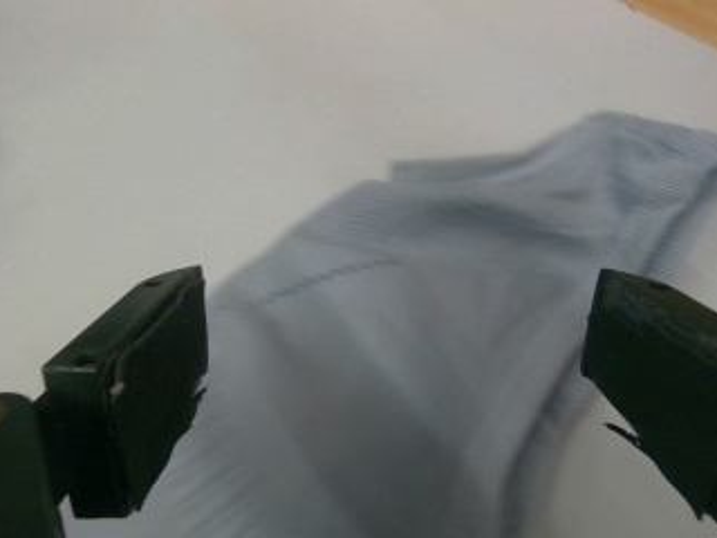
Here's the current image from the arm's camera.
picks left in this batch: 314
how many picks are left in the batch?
314 picks left
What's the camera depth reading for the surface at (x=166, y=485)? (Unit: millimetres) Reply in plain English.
The range from the camera to the surface at (x=166, y=485) is 167 mm.
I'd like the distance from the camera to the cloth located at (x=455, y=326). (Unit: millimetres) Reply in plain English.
The photo places the cloth located at (x=455, y=326) at a depth of 181 mm.
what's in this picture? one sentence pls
A rumpled grey-blue piece of fabric lies on a pale surface between two dark gripper fingers.
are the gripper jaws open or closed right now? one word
Open
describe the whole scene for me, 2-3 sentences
A wrist camera looks down at a wrinkled grey-blue fabric item on a plain off-white surface. Dark, worn-looking gripper fingers come in from the left and right edges. A bit of something wood-coloured shows in the top right corner, and the image is somewhat blurry.
